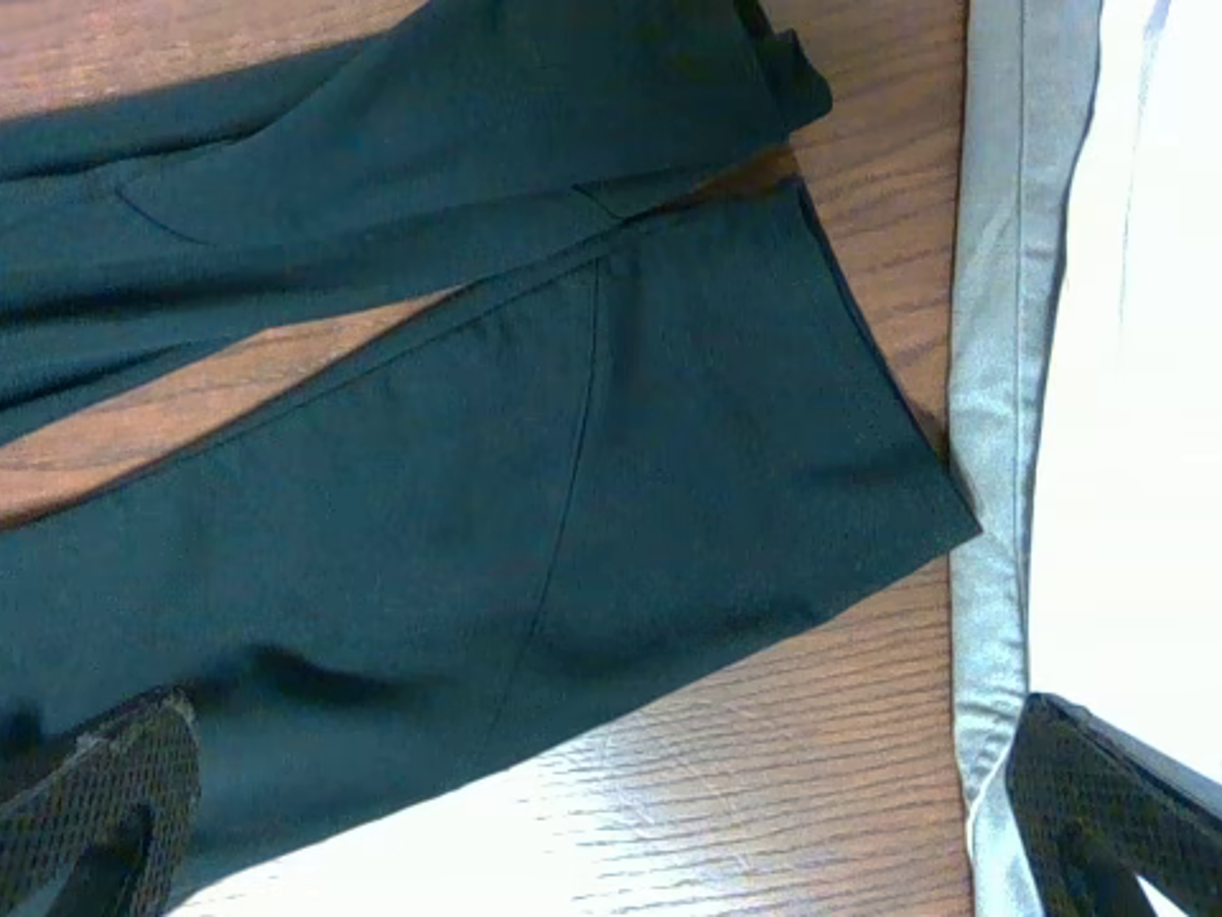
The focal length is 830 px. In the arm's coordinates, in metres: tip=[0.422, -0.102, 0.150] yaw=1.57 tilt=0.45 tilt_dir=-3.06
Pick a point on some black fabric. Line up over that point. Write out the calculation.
Black fabric: pixel (604, 475)
Spot straight below the gripper: (625, 578)
Error right in the picture ≈ -0.007 m
Error up in the picture ≈ 0.032 m
Picture right, in the arm's axes = (cos(yaw), sin(yaw)) = (cos(1.57), sin(1.57)) = (0.001, 1.000)
Picture up, in the arm's axes = (-sin(yaw), cos(yaw)) = (-1.000, 0.001)
Move = error right · picture right + error up · picture up = -0.007 · (0.001, 1.000) + 0.032 · (-1.000, 0.001) = (-0.032, -0.007) m
Target = tip + move = (0.422, -0.102) + (-0.032, -0.007) = (0.390, -0.109) m
Length of the move = √((-0.032)² + (-0.007)²) = 0.033 m
Lined up before the move (within 0.02 m)? 0.033 ≥ 0.02, so no
